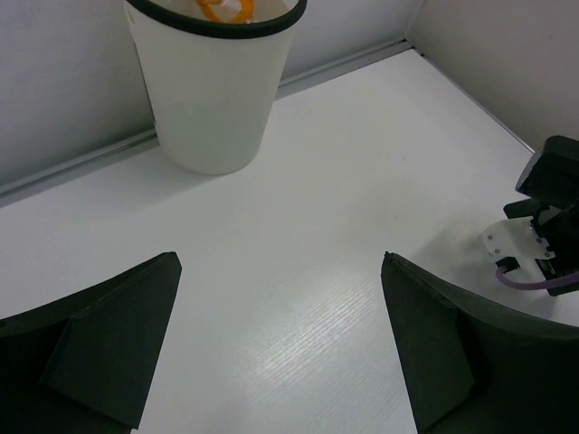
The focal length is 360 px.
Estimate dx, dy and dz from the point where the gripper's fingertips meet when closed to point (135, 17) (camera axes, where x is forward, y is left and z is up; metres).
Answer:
(0.176, 0.139, 0.204)

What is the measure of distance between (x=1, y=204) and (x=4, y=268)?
0.094 meters

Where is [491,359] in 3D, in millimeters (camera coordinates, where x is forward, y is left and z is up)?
(67, -38, -27)

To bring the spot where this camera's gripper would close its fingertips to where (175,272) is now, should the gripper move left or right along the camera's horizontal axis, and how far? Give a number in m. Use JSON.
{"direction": "left", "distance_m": 0.043}

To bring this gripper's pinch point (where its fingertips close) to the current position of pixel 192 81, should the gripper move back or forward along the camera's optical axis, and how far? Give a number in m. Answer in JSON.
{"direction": "forward", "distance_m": 0.217}

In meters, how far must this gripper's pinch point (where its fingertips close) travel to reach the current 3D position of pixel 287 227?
0.359

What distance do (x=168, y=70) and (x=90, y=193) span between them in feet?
0.719

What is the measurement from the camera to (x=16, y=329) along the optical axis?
7.0 cm

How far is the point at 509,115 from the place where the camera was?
799mm

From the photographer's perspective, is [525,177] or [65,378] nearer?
[65,378]

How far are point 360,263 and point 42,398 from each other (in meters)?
0.457

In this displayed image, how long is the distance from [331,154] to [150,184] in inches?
11.39

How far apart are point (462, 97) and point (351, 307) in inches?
22.07

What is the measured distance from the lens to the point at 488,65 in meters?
0.785

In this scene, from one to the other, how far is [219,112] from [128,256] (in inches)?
8.30

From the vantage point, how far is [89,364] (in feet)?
0.281

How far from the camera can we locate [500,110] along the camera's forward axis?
0.809 meters

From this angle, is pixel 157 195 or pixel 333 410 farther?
pixel 157 195

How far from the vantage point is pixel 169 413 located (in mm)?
367

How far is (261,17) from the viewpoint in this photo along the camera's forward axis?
406 millimetres

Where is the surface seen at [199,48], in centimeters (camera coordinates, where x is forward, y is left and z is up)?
(32.7, 8.7, 15.7)

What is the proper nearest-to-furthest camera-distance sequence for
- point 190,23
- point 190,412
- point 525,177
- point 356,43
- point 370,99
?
point 190,23 < point 190,412 < point 525,177 < point 370,99 < point 356,43

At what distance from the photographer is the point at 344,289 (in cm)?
47.8

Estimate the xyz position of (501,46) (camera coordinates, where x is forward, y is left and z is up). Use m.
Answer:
(0.747, -0.444, 0.364)

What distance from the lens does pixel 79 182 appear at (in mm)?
478

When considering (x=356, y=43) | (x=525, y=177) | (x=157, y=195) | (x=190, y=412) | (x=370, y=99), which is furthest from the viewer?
(x=356, y=43)

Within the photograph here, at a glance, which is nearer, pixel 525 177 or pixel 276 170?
pixel 525 177
